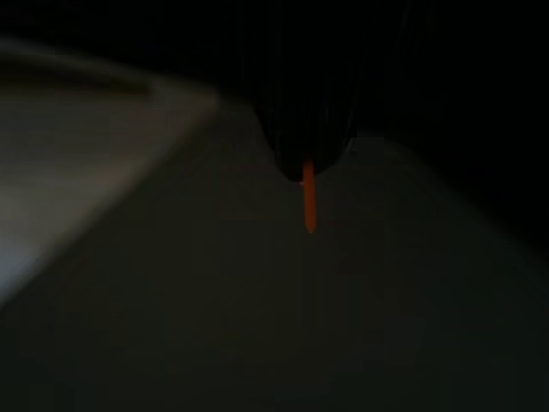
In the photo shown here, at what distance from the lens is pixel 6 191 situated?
2.672 feet

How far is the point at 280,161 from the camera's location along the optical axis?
8.8cm
